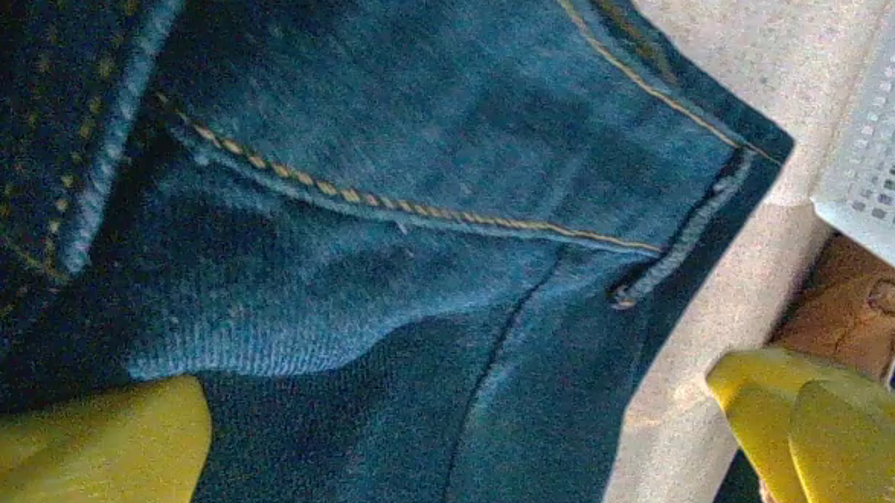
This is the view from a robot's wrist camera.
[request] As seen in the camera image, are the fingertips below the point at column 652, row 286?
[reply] Yes.
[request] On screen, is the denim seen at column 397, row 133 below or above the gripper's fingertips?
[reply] In the photo, the denim seen at column 397, row 133 is above the gripper's fingertips.
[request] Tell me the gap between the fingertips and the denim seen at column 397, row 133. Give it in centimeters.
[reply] I estimate 4.9 cm.
